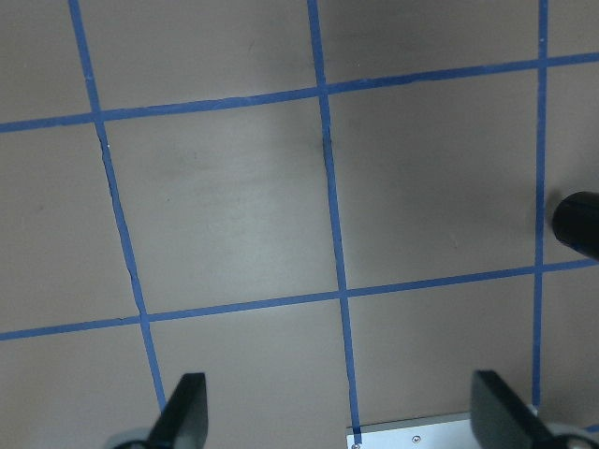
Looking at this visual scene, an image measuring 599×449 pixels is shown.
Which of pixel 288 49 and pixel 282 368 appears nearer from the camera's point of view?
pixel 288 49

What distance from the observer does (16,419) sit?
21.61 inches

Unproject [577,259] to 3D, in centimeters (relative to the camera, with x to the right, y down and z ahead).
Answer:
(33.6, 4.4, 52.9)

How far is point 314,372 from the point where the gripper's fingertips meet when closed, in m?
0.41

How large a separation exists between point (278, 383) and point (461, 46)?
0.45 metres

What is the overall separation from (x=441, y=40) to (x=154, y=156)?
333 millimetres

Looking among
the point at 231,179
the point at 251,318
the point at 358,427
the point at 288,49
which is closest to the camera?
the point at 288,49

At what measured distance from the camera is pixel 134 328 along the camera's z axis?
526 millimetres

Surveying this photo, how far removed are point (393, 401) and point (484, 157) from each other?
0.33 meters

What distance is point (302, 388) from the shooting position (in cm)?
55.6

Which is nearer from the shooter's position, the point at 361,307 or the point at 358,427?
the point at 361,307

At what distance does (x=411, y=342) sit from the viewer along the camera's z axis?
54.7 centimetres

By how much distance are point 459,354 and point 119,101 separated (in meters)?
0.50

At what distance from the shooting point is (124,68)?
0.45 metres

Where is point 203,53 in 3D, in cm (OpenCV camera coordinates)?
(-10.5, -17.8, 45.3)

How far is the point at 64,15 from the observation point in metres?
0.44

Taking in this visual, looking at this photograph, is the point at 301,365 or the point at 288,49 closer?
the point at 288,49

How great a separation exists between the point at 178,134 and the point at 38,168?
159mm

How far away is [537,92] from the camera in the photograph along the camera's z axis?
47.8 centimetres

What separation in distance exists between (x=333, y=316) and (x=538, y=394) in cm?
30.0

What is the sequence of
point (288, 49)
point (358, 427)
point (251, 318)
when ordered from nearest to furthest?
point (288, 49) → point (251, 318) → point (358, 427)

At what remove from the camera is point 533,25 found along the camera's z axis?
0.46m

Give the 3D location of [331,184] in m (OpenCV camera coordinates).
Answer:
(0.032, -0.045, 0.493)

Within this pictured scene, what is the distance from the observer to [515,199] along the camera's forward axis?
507mm

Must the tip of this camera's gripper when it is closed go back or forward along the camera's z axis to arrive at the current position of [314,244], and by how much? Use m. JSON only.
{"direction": "forward", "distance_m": 0.349}

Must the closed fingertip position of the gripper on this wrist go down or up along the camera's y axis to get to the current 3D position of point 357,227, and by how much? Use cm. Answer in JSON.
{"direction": "up", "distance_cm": 5.4}

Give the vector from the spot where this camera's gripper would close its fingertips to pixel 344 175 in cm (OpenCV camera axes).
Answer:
(3.5, -11.4, 33.1)
